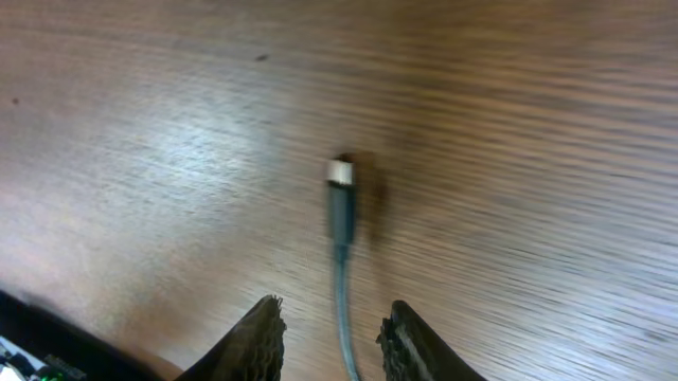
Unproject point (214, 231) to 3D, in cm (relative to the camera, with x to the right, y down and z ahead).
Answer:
(-5.2, 1.8, 14.7)

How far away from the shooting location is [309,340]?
155 millimetres

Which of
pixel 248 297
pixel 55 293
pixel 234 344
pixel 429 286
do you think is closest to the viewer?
pixel 234 344

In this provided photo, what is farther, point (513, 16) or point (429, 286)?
point (429, 286)

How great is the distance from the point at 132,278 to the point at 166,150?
0.358 feet

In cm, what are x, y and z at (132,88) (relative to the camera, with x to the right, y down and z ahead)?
(-7.6, -3.8, 12.7)

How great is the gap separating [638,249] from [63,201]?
10.00 inches

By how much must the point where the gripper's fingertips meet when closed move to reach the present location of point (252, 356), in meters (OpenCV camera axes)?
(-0.016, -0.002, -0.026)

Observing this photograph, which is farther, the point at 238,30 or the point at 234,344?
the point at 238,30

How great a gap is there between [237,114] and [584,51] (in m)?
0.09

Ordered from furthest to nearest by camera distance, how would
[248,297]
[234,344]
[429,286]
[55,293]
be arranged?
[55,293] → [248,297] → [429,286] → [234,344]

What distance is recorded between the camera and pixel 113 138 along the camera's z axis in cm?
14.6

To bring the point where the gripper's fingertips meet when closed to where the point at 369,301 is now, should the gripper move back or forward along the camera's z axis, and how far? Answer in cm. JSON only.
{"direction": "forward", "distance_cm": 3.3}

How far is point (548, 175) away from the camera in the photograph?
82 millimetres

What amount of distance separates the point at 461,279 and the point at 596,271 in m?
0.04

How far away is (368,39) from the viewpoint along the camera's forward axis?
85 millimetres

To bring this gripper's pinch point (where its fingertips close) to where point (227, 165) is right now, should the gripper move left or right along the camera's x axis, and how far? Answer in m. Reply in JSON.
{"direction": "left", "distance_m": 0.039}

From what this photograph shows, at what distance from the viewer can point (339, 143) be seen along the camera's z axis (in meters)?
0.10

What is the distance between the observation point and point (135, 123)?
5.34 inches

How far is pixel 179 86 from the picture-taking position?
0.384 ft

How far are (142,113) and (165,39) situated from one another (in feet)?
0.11

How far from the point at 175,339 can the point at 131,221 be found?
9.1 cm

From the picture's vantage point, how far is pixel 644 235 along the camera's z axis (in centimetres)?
7.9

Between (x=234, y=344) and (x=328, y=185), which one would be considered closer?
(x=234, y=344)

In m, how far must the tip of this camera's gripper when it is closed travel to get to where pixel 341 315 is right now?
0.05

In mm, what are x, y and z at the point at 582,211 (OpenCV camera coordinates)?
(60, 5, 83)

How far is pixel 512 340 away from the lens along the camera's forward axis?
0.11 meters
